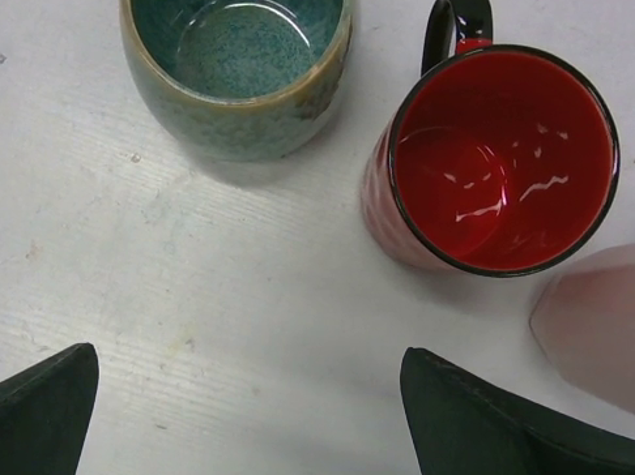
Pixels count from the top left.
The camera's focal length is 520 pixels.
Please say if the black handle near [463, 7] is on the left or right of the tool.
right

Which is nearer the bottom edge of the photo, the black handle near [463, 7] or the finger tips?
the finger tips

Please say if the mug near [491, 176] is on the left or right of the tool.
right

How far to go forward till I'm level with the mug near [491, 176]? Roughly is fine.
roughly 0.14 meters

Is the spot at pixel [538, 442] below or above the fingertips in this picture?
below

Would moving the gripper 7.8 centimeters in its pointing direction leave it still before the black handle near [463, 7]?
yes

